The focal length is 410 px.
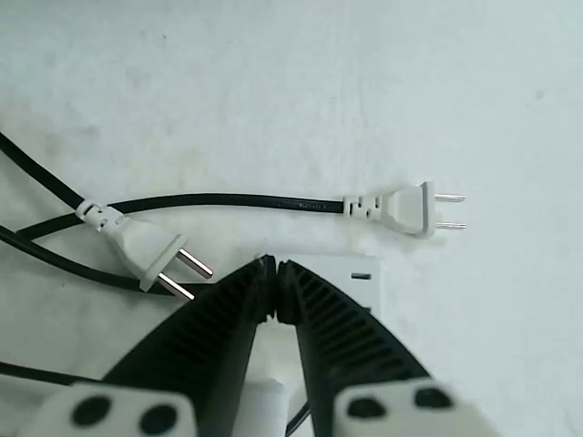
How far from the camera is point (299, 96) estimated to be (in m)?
0.198

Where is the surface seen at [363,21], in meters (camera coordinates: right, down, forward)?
(0.041, -0.101, 0.217)

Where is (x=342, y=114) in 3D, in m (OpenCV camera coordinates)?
(0.027, -0.048, 0.199)

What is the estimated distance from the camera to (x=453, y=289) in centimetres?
18.1

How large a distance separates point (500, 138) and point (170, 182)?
162mm

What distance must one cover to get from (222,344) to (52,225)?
3.99 inches

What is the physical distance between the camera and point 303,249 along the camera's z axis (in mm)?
176

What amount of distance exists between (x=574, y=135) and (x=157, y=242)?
21.4 centimetres

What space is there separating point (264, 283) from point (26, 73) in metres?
0.148

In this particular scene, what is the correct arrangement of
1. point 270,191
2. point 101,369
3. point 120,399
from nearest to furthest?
point 120,399
point 101,369
point 270,191

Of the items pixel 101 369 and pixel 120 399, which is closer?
pixel 120 399

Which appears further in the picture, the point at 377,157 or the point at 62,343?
the point at 377,157

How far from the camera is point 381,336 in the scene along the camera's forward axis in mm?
96

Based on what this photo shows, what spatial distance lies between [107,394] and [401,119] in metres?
0.175

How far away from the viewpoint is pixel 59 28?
192 millimetres

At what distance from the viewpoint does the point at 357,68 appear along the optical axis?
0.208 m

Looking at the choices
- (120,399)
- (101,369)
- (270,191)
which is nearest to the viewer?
(120,399)

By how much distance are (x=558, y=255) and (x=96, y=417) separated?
20.3cm

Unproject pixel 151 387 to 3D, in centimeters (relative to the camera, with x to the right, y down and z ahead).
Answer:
(-2.6, 3.3, 8.0)

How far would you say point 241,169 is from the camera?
18.2 centimetres

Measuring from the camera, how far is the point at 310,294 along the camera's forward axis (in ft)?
0.378

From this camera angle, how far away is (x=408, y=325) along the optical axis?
17.4 centimetres

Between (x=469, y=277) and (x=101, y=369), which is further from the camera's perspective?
(x=469, y=277)
